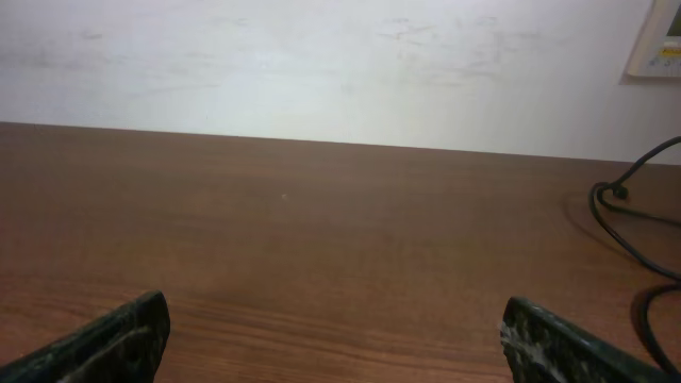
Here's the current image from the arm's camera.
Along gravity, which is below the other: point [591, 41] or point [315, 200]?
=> Point [315, 200]
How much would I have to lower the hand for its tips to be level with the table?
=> About 17.0 centimeters
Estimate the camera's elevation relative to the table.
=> About 24.8 centimeters
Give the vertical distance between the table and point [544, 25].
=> About 20.6 centimeters
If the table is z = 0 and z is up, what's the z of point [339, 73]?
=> About 12.5 centimeters
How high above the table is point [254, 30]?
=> About 18.7 centimeters
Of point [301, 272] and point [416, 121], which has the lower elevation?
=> Point [301, 272]
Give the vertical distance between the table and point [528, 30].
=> About 19.8 centimeters
